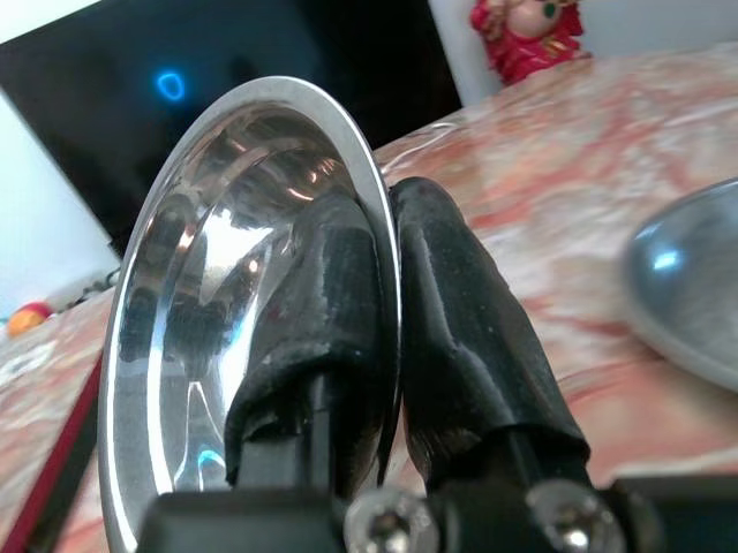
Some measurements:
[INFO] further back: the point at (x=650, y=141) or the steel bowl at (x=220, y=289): the point at (x=650, y=141)
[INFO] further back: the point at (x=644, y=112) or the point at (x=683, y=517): the point at (x=644, y=112)
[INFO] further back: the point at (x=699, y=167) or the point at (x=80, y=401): the point at (x=80, y=401)
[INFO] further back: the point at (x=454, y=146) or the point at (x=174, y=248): the point at (x=454, y=146)
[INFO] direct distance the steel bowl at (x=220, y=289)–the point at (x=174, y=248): 1 inch
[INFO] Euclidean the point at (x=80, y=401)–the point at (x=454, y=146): 24 inches
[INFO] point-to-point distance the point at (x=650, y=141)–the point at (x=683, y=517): 20 inches
